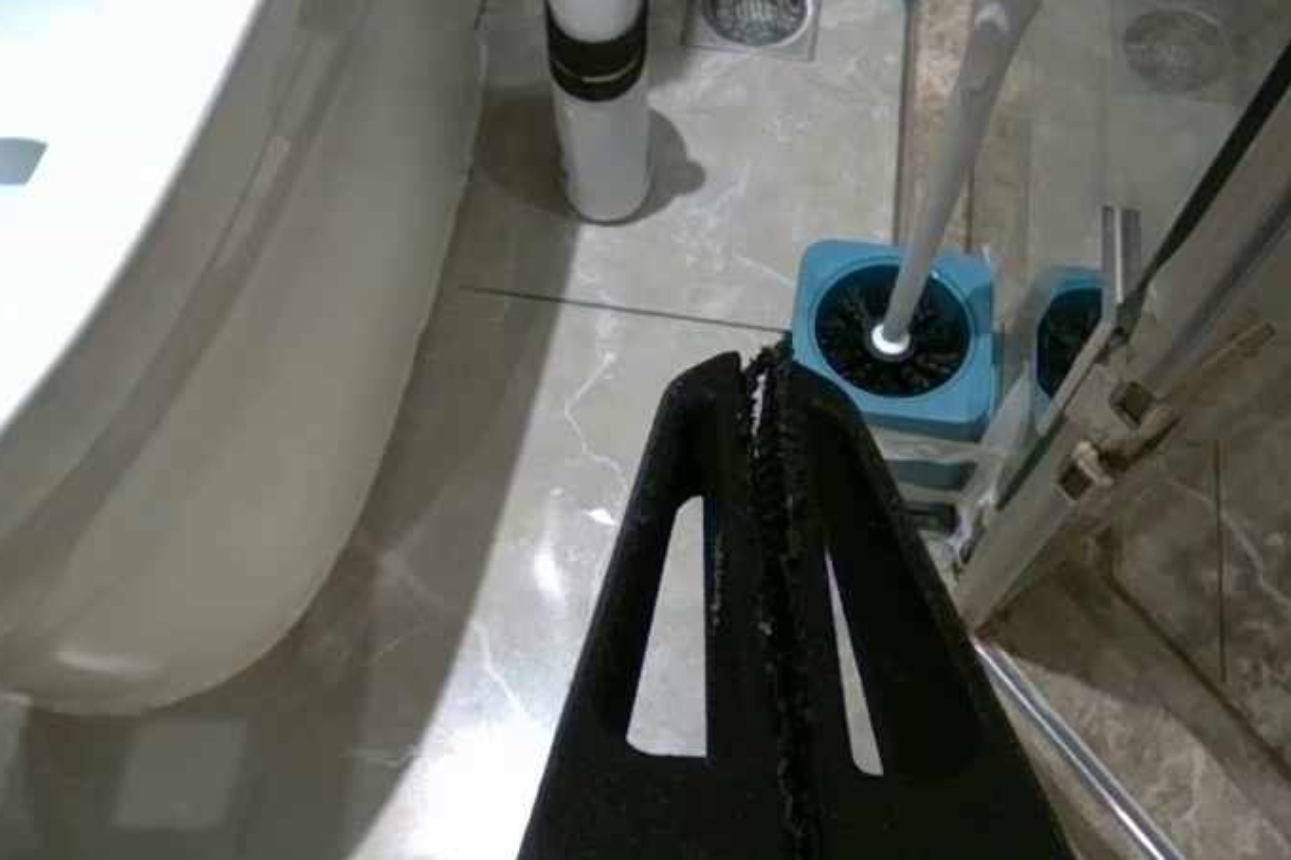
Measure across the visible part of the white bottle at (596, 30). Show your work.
Actual span: about 5.5 cm
Edges: (549, 30), (647, 30)
Span in the image = 647 - 549 = 98 px
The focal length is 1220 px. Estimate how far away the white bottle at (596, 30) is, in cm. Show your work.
Distance = focal length * actual span / span in the image = 1220 * 5.5 / 98 = 68.5 cm
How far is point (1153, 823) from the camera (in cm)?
62.3
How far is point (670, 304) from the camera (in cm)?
80.5
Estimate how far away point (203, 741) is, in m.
0.699
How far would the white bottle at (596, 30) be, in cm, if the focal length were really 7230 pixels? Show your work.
Distance = focal length * actual span / span in the image = 7230 * 5.5 / 98 = 405.8 cm
